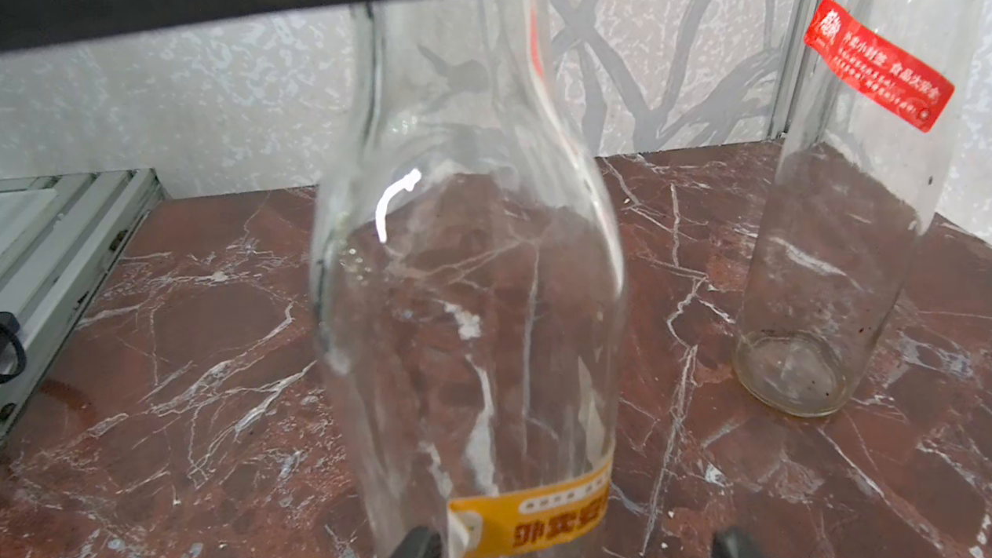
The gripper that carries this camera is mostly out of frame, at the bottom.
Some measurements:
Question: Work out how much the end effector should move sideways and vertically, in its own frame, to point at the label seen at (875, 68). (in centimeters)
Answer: 12.3cm to the right / 5.2cm up.

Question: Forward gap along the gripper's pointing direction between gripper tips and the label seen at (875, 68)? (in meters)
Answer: 0.165m.

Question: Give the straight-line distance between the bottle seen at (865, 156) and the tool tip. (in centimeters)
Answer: 20.9cm.

